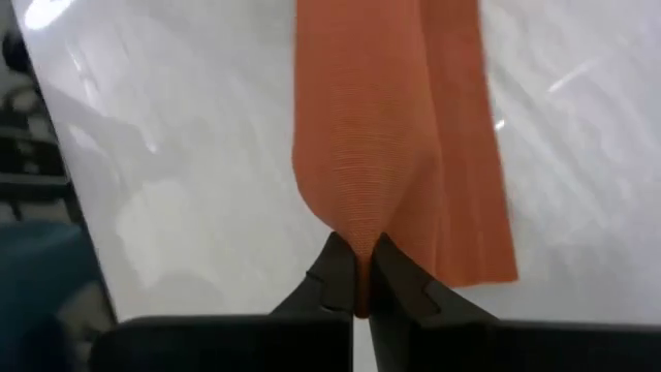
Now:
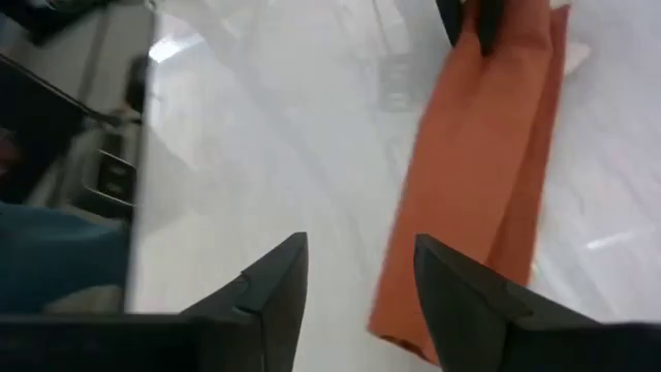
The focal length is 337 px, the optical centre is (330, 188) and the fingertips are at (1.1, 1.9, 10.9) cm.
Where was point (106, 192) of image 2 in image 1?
[24, 175]
